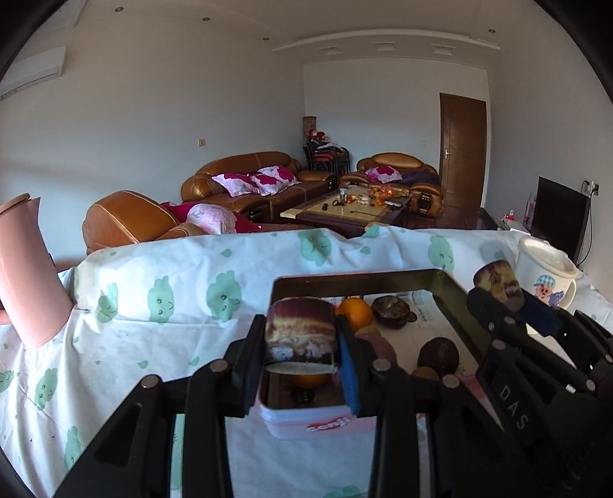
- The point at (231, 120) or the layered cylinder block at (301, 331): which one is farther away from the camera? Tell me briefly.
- The point at (231, 120) sits farther back.
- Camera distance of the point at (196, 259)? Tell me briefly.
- Estimated at 0.28m.
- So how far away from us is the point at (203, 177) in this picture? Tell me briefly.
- I'd say 2.31m.
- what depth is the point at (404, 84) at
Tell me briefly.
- I'd estimate 2.98m.
